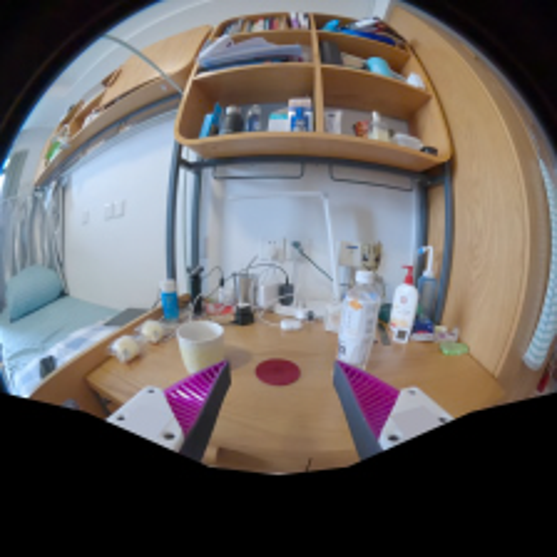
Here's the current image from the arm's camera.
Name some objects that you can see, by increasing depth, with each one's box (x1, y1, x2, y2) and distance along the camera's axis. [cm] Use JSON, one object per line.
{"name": "clear plastic bottle", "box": [338, 271, 380, 368], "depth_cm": 29.9}
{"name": "white cup", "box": [177, 321, 224, 375], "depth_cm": 33.6}
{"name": "white wrapped ball", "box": [112, 336, 139, 363], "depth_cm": 34.6}
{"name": "dark red round coaster", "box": [256, 358, 301, 385], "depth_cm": 39.3}
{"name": "green soap dish", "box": [440, 341, 470, 356], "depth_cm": 40.0}
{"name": "clear plastic bottle", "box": [368, 112, 390, 142], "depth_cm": 40.9}
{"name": "white wrapped ball", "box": [142, 321, 164, 343], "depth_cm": 43.8}
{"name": "clear plastic bottle", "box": [246, 104, 261, 132], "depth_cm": 47.5}
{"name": "white pump bottle", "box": [390, 266, 418, 343], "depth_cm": 51.3}
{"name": "blue bottle", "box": [159, 278, 179, 321], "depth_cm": 54.2}
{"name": "blue bottle", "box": [418, 246, 438, 321], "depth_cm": 56.1}
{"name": "black power adapter", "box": [278, 283, 293, 306], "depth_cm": 69.0}

